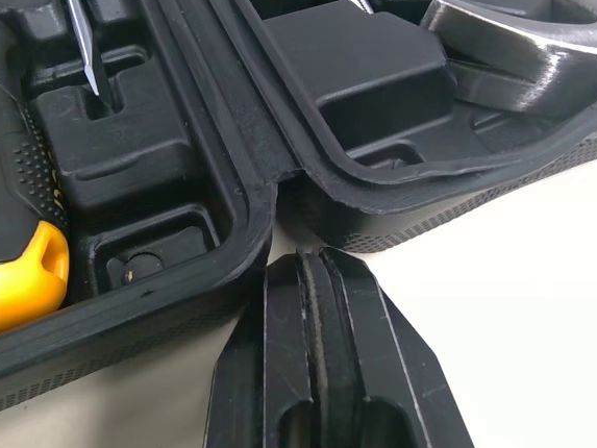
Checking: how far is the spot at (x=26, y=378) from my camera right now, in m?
0.064 meters from the camera.
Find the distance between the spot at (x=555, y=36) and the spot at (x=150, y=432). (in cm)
Close to 13.4 centimeters.
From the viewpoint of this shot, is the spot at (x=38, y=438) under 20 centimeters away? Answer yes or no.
yes
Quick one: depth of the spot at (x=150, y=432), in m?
Somewhere near 0.086 meters.
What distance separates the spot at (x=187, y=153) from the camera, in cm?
9.2 centimeters.
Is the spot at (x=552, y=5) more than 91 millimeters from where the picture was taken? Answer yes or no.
yes
